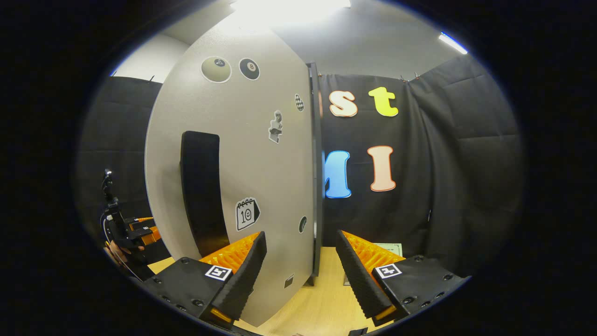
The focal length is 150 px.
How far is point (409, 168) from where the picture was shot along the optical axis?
695 mm

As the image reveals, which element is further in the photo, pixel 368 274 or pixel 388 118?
pixel 388 118

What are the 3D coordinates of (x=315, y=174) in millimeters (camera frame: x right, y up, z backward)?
(42, -9, -371)

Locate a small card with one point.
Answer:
[389, 248]

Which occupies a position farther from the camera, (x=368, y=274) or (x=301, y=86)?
(x=301, y=86)

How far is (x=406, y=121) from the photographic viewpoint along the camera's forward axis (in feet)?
2.343

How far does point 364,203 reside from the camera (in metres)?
0.771

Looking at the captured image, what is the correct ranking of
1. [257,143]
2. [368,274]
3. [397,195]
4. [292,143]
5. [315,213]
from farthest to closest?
[397,195]
[315,213]
[292,143]
[257,143]
[368,274]

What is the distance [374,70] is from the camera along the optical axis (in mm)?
805

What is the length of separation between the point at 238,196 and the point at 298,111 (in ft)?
0.787

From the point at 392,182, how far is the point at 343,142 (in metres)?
0.391

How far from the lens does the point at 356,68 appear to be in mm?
853

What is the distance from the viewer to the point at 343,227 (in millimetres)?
789

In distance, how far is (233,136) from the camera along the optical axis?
0.160 metres

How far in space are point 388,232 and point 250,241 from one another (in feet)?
2.937

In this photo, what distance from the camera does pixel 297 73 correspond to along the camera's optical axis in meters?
0.303

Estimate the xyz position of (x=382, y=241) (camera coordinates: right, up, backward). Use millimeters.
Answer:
(513, -491, -715)

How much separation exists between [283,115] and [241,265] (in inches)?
10.15
